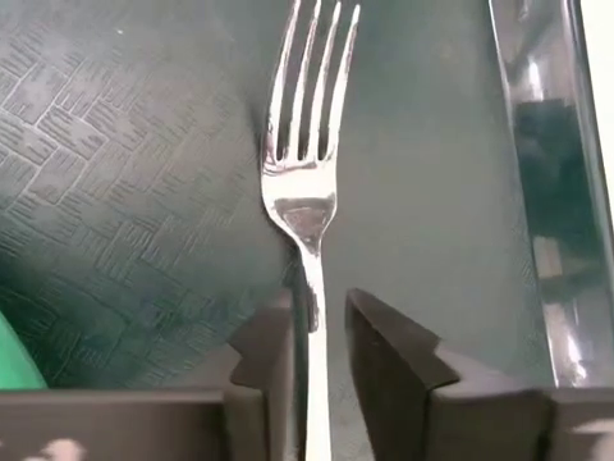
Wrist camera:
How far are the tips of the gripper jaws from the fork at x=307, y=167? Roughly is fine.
5 centimeters

